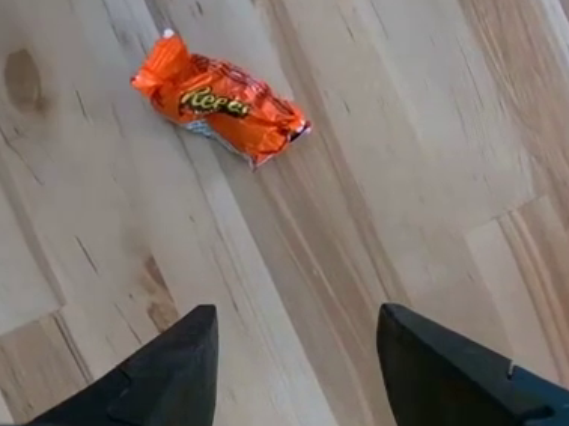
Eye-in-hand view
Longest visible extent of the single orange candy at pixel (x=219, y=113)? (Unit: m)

0.071 m.

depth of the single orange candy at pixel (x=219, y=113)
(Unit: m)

0.204 m.

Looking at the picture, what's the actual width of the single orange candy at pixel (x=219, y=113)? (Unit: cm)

3.2 cm.

